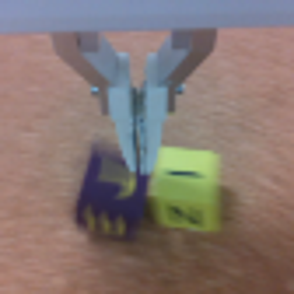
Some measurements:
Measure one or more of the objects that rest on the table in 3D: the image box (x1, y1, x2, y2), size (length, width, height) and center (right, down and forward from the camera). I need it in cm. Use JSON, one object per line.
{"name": "yellow cube", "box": [147, 147, 220, 231], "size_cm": [5.1, 4.0, 3.9], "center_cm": [2.4, 2.0, 22.3]}

